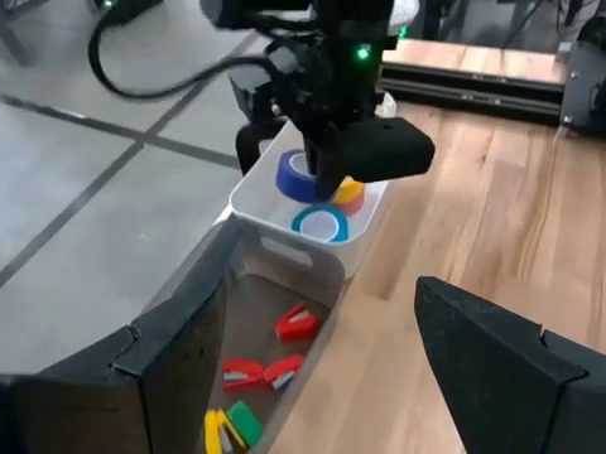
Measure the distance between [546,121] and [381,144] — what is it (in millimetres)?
408

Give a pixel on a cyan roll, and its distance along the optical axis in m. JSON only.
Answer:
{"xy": [320, 226], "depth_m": 0.464}

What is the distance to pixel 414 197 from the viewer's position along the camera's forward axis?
513mm

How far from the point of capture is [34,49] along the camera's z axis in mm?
3119

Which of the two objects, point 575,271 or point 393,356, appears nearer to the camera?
point 393,356

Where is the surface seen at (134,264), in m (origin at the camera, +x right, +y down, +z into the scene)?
(-0.685, 0.152, 1.629)

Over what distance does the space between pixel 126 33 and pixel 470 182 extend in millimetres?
3422

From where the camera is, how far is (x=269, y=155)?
46.5 cm

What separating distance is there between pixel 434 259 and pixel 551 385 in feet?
1.321

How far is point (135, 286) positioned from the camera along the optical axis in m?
1.551

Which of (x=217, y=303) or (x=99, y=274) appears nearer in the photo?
(x=217, y=303)

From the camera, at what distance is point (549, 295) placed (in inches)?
16.16

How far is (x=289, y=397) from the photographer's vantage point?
35.7 centimetres

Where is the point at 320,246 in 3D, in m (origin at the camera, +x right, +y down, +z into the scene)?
(0.015, 0.018, 0.376)

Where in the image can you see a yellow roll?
[350,191]

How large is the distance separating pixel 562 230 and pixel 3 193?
2418 millimetres

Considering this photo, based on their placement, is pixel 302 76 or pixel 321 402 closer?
pixel 302 76

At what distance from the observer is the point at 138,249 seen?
1.678 metres

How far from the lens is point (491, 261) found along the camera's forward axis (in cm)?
44.3
